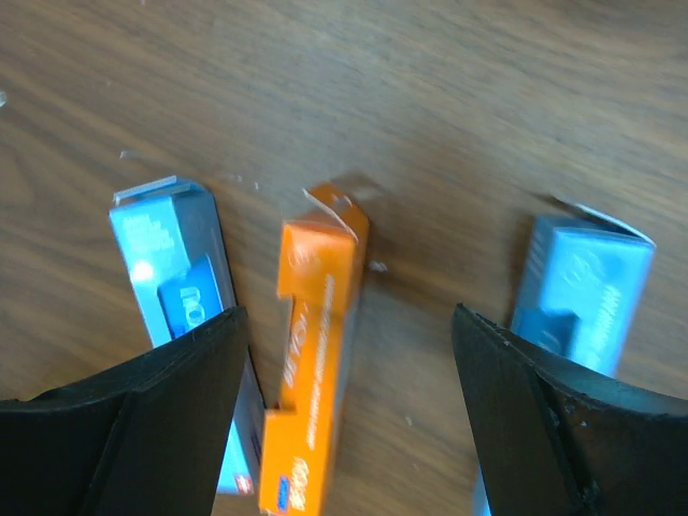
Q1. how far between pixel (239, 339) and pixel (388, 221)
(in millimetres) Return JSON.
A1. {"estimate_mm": 96}

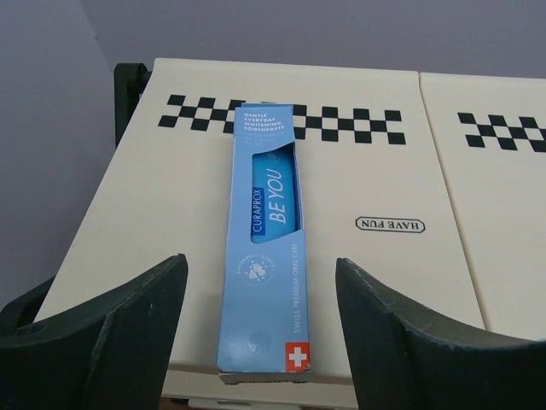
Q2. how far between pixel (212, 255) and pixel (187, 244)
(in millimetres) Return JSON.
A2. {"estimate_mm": 17}

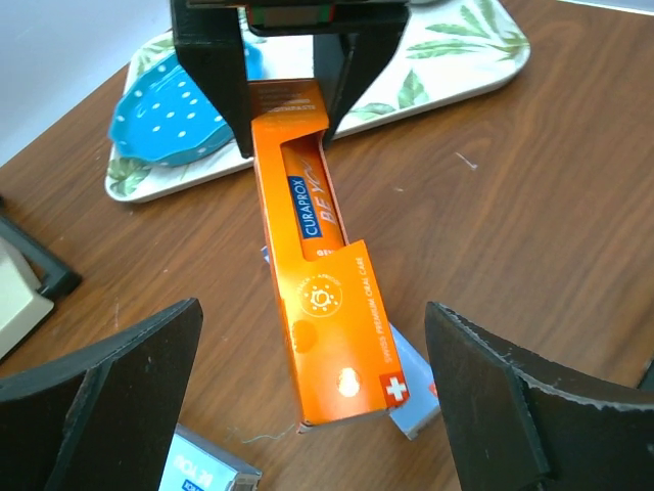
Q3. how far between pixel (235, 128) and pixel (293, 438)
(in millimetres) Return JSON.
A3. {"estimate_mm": 199}

